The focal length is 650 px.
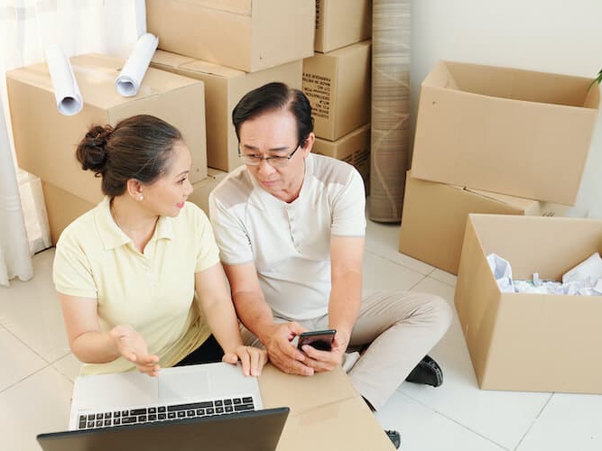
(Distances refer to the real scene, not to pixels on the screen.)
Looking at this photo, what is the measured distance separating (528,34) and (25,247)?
2096mm

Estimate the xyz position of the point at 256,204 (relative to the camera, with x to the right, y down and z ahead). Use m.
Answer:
(-0.11, -0.05, 1.65)

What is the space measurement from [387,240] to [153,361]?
182 cm

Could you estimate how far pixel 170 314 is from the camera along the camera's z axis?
1490mm

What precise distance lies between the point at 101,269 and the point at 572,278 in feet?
5.41

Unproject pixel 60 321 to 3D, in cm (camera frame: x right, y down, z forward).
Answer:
(-83, 33, 223)

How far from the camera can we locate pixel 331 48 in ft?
8.97

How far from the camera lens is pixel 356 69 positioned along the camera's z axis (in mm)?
2849

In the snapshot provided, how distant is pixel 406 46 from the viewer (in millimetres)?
2793

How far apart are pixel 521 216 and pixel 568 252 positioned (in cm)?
22

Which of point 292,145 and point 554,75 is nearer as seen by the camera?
point 292,145

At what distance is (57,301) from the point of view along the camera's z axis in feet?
7.63

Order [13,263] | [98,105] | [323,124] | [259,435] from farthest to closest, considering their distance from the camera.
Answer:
[323,124], [13,263], [98,105], [259,435]

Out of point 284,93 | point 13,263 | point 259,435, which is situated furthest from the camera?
point 13,263

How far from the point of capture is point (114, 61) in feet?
7.76

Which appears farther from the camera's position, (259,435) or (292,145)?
(292,145)

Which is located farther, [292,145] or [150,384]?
[292,145]

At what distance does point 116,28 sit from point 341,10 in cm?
91

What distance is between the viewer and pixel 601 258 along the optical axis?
2261 mm

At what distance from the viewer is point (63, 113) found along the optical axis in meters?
1.99

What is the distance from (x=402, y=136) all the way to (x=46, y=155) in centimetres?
147

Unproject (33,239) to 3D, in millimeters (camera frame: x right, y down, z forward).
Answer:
(-1071, 56, 2600)

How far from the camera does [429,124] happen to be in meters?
2.39
